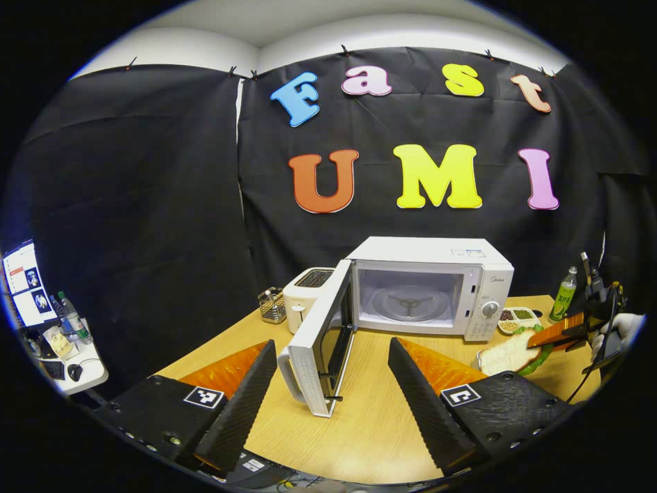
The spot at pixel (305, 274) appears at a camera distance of 27.0 inches.
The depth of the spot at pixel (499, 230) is 27.7 inches.
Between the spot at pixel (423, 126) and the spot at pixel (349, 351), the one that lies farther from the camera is the spot at pixel (423, 126).
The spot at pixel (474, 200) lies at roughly 28.9 inches from the camera.
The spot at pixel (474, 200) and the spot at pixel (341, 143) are 24.2 inches apart.
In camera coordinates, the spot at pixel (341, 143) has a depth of 33.5 inches.
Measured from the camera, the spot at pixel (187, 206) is 31.4 inches away.
